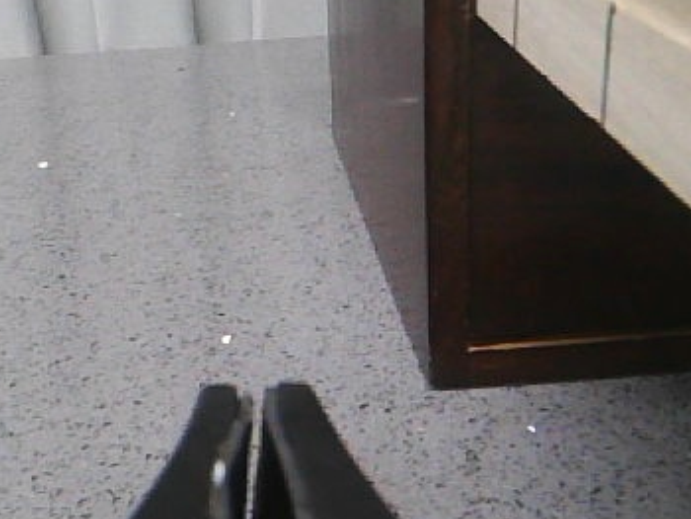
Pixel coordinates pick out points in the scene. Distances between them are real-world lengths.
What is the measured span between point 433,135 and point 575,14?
0.275ft

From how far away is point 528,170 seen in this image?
28.0 cm

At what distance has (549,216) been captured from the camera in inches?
11.30

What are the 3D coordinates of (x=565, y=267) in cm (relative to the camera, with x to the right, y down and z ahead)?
(6.4, 0.2, 29.5)

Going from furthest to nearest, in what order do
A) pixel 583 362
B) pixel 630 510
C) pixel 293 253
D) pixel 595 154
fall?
pixel 293 253 → pixel 583 362 → pixel 595 154 → pixel 630 510

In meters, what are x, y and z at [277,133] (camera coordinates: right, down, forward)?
(-0.038, -0.071, 0.539)

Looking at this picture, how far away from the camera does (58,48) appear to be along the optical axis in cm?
73.6

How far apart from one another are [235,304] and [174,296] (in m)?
0.026

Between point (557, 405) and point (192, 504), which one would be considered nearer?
point (192, 504)

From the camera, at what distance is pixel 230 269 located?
15.24 inches

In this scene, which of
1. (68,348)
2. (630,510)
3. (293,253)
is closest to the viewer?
(630,510)

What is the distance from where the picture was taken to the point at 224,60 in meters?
0.692

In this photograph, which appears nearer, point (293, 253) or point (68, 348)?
point (68, 348)

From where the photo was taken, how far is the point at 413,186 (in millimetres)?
297

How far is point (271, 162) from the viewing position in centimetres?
49.7

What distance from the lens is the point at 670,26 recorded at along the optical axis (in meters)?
0.156

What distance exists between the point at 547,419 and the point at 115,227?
218mm

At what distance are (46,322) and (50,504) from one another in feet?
0.340

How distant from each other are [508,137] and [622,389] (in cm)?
8.7

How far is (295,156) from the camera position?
0.505m

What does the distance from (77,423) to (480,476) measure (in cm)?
12.0

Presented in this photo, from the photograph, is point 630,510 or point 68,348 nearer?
point 630,510

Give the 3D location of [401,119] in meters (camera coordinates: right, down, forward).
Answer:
(0.018, -0.044, 0.305)
